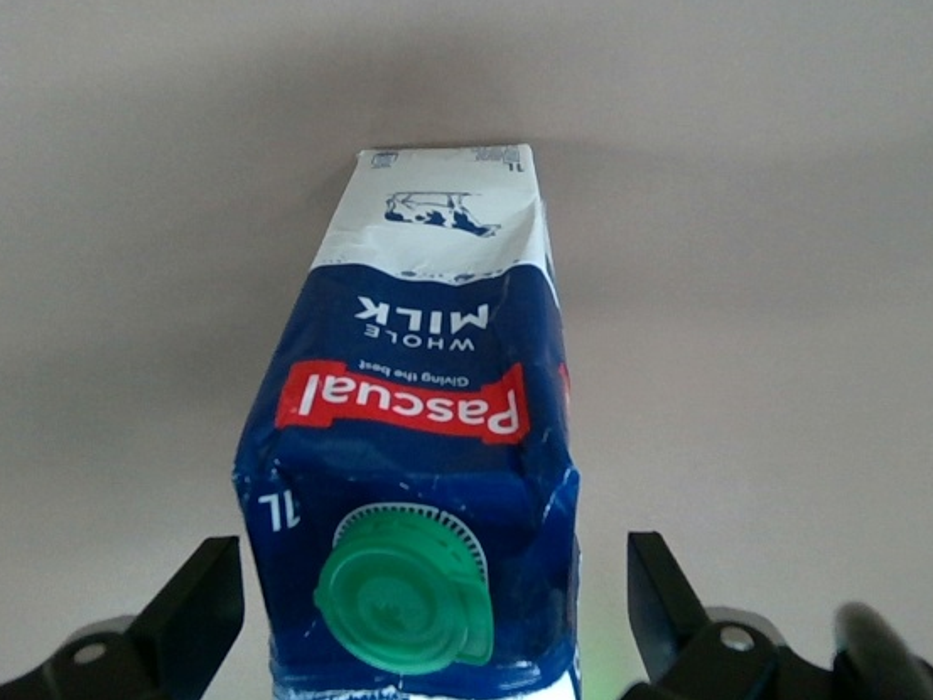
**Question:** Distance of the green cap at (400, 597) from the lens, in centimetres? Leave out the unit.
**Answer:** 11.9

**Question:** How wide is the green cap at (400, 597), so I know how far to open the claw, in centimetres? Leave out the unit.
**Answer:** 3.2

